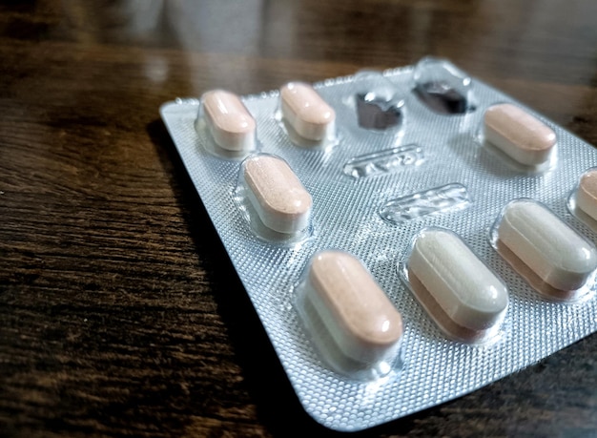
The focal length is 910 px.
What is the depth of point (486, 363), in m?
0.111
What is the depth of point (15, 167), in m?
0.140
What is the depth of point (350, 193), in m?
0.138
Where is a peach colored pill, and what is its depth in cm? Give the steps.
Position in the image: (353, 307)
Endpoints: (317, 254), (387, 357)
Size in pixels = √((387 - 317)² + (357 - 254)²) = 125 px
Physical size ≈ 1.5 cm
Distance from the camera = focal length × physical size / size in pixels = 910 × 1.5 / 125 = 10.9 cm
